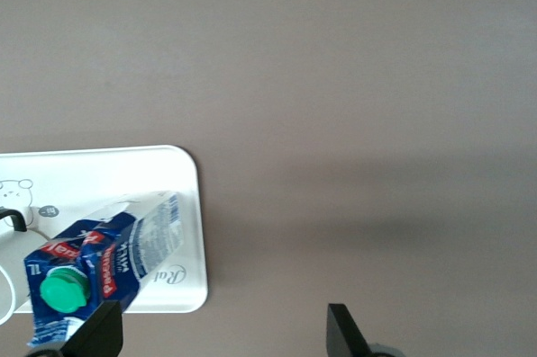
In the plane perpendicular to the gripper's axis, the tool must move to align with the tray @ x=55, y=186 by 235mm left and 26mm up.
The fingertips would come level with the tray after a forward move of 283mm.
